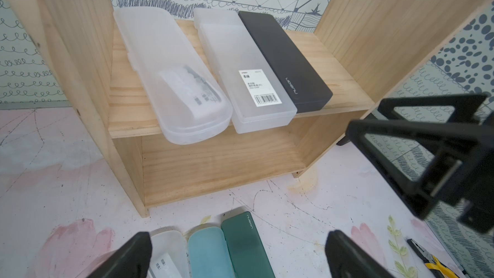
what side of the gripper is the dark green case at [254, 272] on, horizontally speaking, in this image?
right
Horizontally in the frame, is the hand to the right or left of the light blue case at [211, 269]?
right
